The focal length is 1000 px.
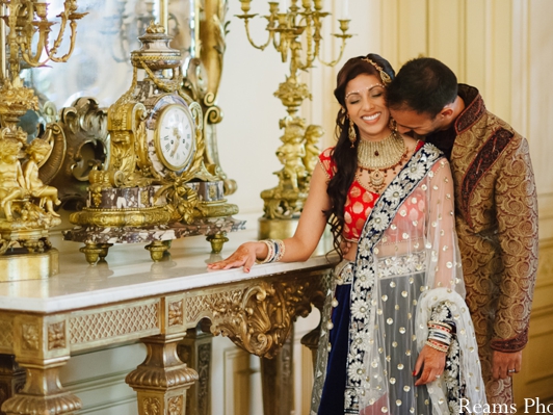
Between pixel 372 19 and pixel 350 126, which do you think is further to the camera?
pixel 372 19

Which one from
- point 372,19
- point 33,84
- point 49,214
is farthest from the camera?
point 372,19

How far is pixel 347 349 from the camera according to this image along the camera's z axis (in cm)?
313

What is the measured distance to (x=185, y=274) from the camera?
292cm

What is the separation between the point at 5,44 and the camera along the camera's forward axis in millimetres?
3147

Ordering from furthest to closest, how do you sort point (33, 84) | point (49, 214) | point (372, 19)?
point (372, 19)
point (33, 84)
point (49, 214)

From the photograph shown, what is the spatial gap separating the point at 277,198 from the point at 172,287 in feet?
3.63

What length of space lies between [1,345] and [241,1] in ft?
5.75

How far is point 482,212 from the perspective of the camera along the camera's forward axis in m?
3.09

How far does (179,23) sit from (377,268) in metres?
1.35

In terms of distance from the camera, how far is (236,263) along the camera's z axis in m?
3.02

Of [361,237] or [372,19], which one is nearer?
[361,237]

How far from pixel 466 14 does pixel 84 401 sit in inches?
107

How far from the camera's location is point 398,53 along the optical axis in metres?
5.25

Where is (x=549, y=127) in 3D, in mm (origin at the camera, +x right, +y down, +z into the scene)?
(1404, -412, 5164)

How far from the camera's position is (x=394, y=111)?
9.94 feet

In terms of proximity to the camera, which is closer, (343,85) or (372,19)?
(343,85)

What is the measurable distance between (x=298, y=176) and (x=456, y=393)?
125cm

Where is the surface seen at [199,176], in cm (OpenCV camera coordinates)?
(-27, -11, 349)

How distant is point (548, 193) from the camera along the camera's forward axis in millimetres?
5172

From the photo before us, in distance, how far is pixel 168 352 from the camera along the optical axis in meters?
2.90

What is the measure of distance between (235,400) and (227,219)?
1.23 metres

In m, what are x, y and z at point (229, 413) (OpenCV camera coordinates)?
(-0.21, 0.90, 4.39)
